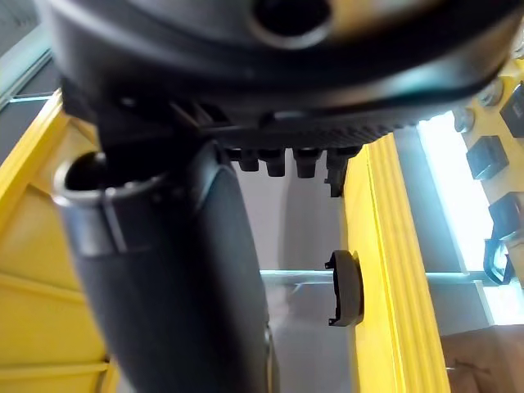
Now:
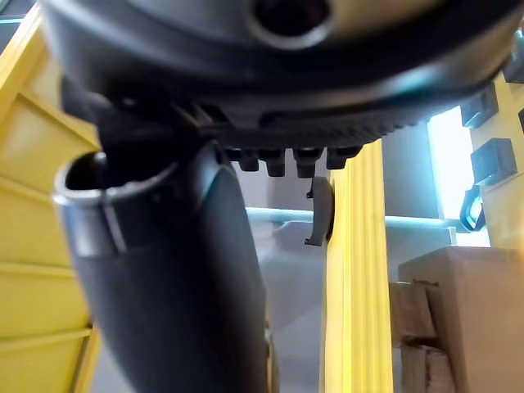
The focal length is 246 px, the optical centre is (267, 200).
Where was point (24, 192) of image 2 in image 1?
[27, 287]
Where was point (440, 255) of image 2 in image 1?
[489, 337]
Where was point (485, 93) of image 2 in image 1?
[493, 148]
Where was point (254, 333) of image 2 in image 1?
on the gripper
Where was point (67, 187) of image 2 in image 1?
on the gripper
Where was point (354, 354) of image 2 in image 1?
out of view
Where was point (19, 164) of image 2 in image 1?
[23, 257]
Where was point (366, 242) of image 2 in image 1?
[425, 358]
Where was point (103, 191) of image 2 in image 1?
on the gripper
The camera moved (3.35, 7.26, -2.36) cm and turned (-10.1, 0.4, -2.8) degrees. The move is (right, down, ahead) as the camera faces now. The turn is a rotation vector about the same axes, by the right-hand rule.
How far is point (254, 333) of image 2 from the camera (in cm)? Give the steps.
Same point in image 1: it moves with the camera, so can't triangulate
Estimated depth ≈ 7.3 cm
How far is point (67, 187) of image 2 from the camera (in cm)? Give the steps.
Same point in image 1: it moves with the camera, so can't triangulate
Estimated depth ≈ 4.8 cm
